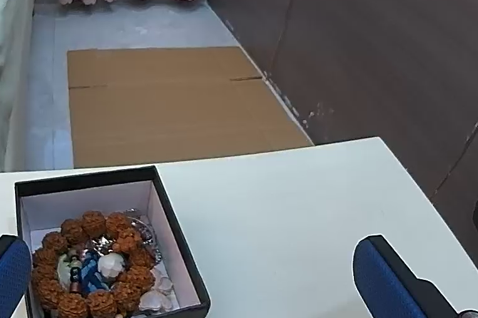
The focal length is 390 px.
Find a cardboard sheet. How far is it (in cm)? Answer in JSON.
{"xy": [140, 106], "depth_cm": 115.0}
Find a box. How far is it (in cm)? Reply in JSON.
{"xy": [46, 203], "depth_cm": 26.5}
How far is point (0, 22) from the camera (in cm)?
58.8
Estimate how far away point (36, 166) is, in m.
0.910
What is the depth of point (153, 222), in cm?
29.5
